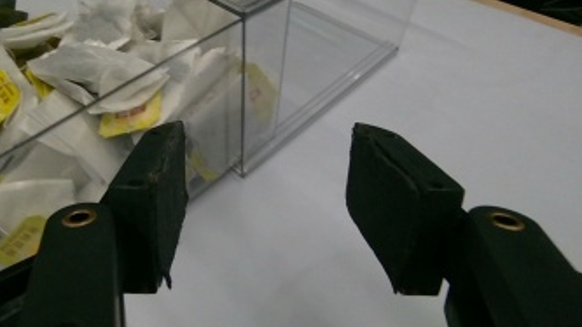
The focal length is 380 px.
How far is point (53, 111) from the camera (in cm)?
16.2
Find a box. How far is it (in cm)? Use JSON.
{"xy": [124, 30], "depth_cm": 20.5}
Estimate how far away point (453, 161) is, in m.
0.240
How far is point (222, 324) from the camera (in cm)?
17.7
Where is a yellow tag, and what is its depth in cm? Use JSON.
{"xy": [128, 121], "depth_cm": 16.5}
